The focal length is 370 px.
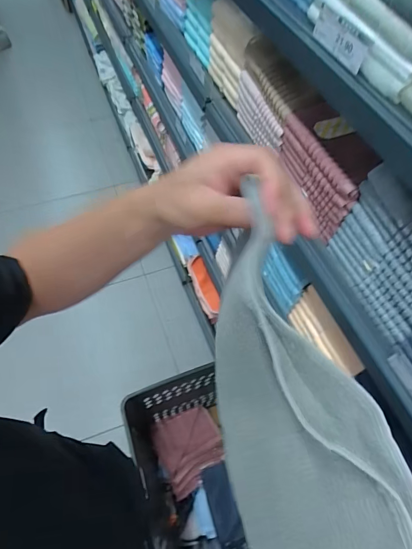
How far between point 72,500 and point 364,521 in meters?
0.28

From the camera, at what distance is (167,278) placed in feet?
6.02

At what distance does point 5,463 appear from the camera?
275 millimetres

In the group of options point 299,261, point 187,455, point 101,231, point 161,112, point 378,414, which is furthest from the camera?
point 161,112

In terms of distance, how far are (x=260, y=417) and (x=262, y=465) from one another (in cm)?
3.6

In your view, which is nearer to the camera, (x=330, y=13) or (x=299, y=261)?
(x=330, y=13)

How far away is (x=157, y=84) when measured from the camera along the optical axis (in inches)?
58.66

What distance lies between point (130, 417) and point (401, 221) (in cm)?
82.9

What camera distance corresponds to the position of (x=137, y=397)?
3.292 ft

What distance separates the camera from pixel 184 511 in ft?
3.75

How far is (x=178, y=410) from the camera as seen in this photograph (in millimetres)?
1320

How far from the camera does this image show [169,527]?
1.03 m

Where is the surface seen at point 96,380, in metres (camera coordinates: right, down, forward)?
(-0.545, 0.526, 1.808)

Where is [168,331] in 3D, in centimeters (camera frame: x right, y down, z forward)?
(-18.6, 27.9, 180.4)

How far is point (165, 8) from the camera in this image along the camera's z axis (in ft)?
3.80

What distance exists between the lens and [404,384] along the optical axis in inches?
20.92

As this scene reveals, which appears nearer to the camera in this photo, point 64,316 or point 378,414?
point 378,414

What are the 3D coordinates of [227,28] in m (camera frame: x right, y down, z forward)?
(0.048, -0.563, 0.835)

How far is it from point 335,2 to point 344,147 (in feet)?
0.64

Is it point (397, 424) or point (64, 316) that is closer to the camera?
point (397, 424)

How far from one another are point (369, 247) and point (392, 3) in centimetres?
29.6

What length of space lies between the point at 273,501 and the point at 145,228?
9.54 inches

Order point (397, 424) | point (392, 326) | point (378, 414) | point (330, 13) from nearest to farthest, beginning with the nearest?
point (378, 414)
point (330, 13)
point (392, 326)
point (397, 424)
